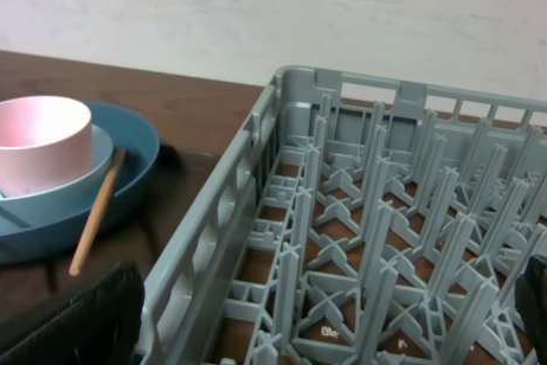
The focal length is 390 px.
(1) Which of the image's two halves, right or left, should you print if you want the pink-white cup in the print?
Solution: left
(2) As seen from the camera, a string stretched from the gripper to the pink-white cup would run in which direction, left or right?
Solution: left
